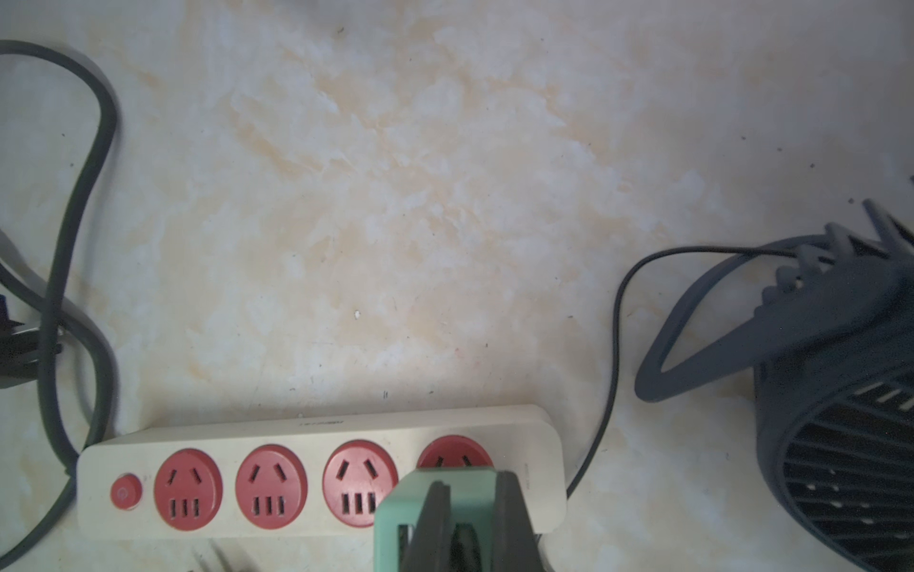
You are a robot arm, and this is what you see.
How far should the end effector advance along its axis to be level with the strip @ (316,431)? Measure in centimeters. Roughly 4.3 cm.
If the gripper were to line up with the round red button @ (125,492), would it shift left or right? My answer: left.
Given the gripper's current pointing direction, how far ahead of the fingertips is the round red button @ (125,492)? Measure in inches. Around 1.4 in forward.
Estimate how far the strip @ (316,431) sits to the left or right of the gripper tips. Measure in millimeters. Should be 63 mm left.
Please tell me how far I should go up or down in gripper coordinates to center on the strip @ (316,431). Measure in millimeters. Move 25 mm down.
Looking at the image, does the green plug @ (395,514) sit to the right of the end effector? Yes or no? No
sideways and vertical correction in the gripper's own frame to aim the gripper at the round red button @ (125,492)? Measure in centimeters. Shift 15.6 cm left and 5.4 cm down.
